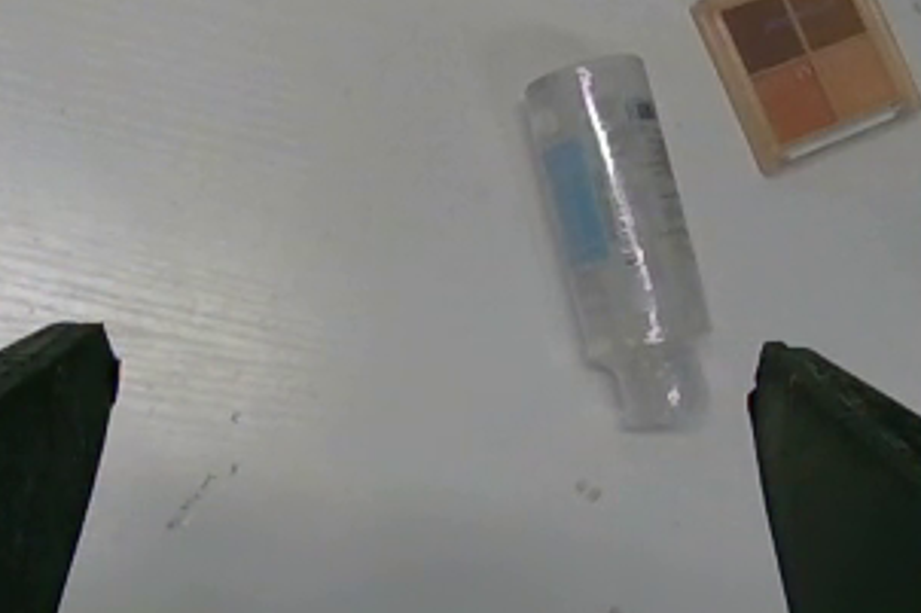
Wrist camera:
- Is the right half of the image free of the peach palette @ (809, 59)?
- No
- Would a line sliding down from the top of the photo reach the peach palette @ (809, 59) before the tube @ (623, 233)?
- Yes
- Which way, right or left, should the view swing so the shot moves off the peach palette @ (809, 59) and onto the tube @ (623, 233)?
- Left
